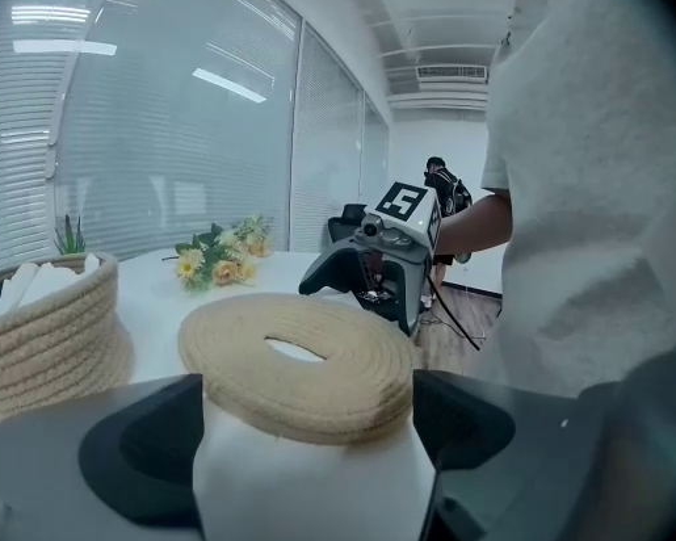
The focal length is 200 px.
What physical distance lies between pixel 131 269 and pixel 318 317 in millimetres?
474

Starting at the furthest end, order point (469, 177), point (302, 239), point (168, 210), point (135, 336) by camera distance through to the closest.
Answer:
1. point (469, 177)
2. point (302, 239)
3. point (168, 210)
4. point (135, 336)

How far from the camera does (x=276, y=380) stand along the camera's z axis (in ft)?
0.365

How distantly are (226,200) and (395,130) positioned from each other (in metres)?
3.124

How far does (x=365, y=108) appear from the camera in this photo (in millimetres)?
1829

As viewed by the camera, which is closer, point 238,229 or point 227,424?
point 227,424

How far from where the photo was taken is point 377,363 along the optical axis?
14.3 cm

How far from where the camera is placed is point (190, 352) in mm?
111

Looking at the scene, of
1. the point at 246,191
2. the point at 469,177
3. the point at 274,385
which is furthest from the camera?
the point at 469,177

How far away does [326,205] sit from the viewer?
1.508 metres

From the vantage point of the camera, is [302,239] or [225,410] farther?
[302,239]

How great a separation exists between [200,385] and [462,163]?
357.0cm

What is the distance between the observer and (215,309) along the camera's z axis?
17.6 cm

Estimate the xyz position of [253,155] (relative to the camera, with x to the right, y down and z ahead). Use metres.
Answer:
(-0.398, -0.569, 0.840)

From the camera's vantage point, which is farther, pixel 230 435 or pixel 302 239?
pixel 302 239

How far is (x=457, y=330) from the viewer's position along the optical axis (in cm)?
176.2

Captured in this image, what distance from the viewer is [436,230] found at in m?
0.252

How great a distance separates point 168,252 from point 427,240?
714mm

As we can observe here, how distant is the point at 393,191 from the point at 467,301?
9.451 feet

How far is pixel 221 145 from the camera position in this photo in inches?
26.65

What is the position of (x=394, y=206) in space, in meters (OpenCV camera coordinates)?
(0.072, -0.081, 0.244)

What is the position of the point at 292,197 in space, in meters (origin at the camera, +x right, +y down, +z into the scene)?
(-0.272, -0.445, 1.139)

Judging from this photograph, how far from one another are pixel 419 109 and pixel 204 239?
3750 millimetres
